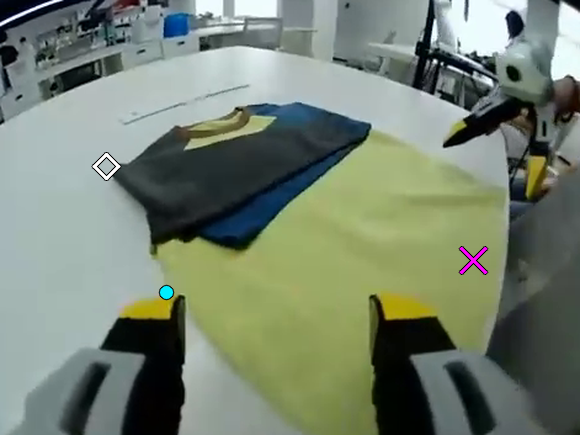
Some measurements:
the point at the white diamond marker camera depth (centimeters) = 28.1
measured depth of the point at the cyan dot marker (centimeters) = 17.3
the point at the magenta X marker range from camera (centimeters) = 20.5
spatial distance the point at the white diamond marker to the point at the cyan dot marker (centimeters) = 22.4
